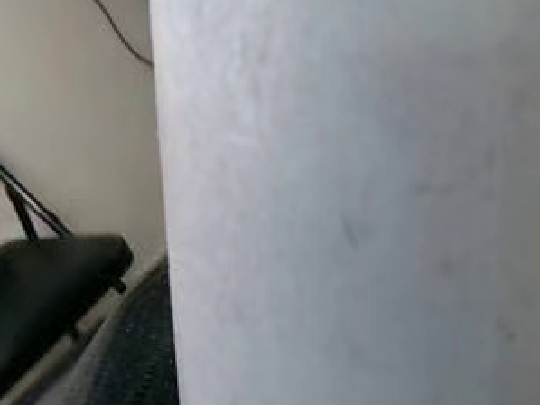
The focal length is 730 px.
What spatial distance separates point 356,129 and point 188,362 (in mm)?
25

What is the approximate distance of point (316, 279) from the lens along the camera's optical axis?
0.054 meters

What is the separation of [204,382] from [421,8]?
0.034 meters

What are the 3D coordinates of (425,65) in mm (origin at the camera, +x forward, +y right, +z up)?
(52, 11, 10)

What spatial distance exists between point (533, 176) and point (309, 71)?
0.018 m

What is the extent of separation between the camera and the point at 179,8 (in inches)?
2.23

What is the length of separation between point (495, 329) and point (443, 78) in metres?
0.019

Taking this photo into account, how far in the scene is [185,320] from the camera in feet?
0.201

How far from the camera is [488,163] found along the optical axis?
2.08 inches

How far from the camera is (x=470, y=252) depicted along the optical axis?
0.053 m

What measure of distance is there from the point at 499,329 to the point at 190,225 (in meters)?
0.025

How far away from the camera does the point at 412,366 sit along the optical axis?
0.054 metres

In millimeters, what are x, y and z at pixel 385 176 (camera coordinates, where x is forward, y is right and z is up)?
(52, 8, 2)

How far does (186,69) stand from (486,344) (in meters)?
0.031

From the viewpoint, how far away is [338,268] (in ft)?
0.176

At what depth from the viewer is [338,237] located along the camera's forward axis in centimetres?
5.3

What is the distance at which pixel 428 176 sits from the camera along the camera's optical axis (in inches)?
2.06

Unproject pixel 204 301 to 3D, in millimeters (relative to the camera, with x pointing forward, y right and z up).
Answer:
(59, -5, -8)
